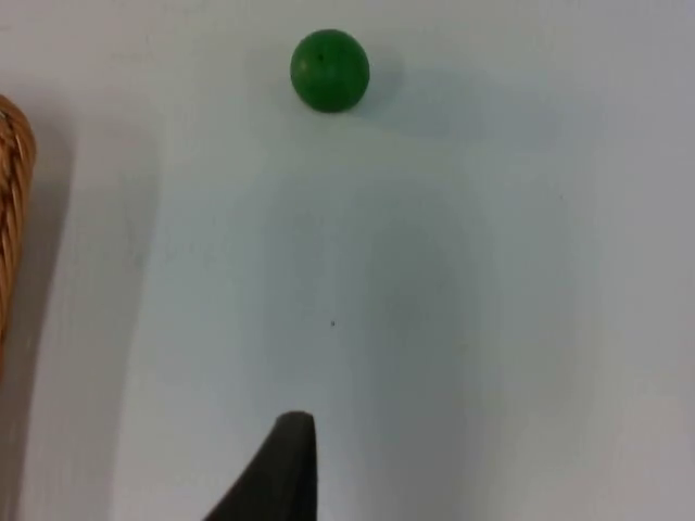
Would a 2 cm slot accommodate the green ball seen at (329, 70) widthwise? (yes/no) No
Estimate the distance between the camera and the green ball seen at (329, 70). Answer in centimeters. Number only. 35.6
